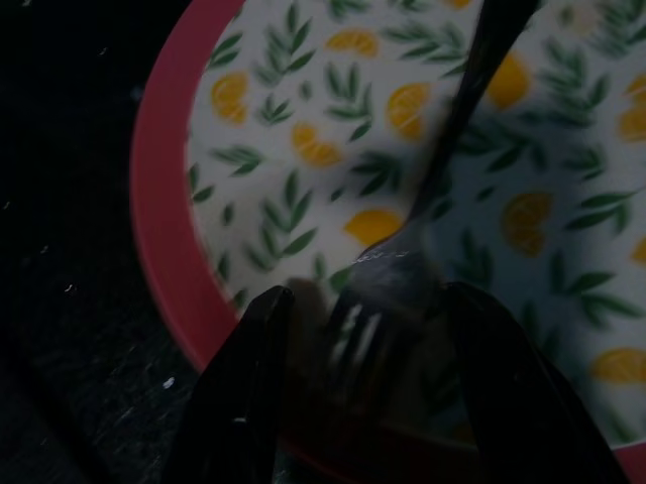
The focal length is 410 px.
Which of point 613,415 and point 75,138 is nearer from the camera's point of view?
point 613,415

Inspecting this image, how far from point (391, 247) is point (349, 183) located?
25 mm

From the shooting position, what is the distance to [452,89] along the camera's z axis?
0.409 ft

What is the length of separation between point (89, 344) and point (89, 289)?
0.017 m

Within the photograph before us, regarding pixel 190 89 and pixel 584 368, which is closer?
pixel 584 368

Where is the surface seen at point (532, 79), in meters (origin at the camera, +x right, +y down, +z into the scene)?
(0.062, -0.049, 0.123)

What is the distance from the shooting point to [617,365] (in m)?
0.095

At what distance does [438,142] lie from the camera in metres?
0.121

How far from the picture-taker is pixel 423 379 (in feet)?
0.320

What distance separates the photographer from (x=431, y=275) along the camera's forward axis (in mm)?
104

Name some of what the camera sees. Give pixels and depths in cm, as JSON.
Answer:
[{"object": "plate", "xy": [284, 171], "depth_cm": 12.2}, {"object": "fork", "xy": [384, 292], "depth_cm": 10.4}]

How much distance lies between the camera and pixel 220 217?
0.120 meters

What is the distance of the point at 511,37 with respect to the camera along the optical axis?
12.7cm

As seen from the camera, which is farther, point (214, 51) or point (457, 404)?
point (214, 51)

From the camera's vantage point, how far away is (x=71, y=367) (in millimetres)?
124

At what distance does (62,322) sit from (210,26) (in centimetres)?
10.6

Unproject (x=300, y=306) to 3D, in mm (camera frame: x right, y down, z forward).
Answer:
(-7, 17, 105)

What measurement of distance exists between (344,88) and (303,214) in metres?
0.043
